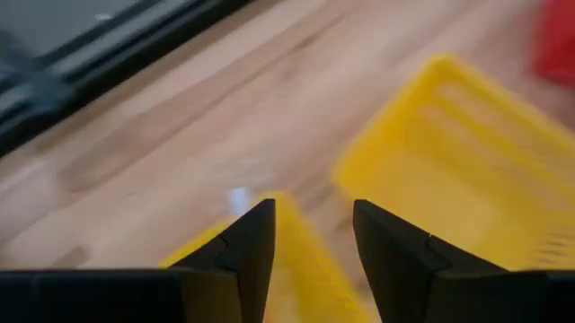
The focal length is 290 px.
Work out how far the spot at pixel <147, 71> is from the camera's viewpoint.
24.3 cm
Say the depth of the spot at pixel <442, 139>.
21.8 cm
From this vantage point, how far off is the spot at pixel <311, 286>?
18.9 cm
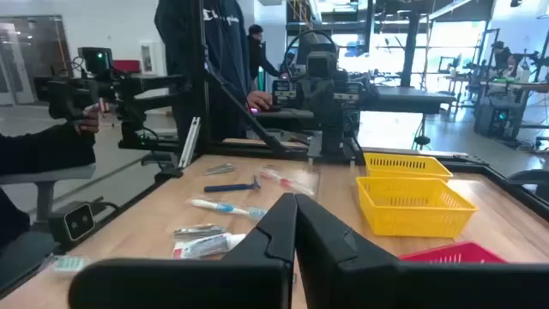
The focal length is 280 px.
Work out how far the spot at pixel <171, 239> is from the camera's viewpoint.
41.6 cm
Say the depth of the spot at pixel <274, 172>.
66.8 cm
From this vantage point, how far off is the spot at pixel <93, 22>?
382.9 cm
